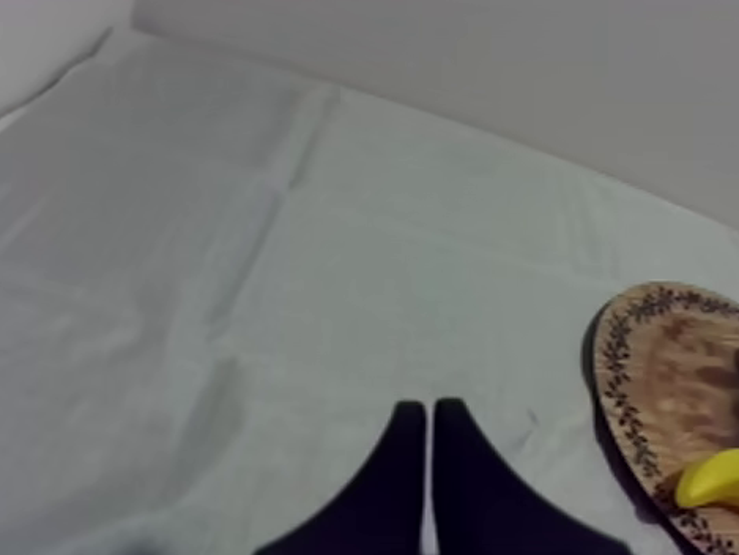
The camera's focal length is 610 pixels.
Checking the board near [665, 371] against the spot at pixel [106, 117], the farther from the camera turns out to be the spot at pixel [106, 117].
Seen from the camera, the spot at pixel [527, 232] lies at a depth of 54.3 cm.
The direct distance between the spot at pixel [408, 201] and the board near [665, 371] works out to 26.2 cm.
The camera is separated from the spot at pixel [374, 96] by 67.4 cm.
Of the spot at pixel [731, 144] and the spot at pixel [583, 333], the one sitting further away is the spot at pixel [731, 144].
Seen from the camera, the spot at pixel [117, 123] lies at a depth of 51.6 cm.
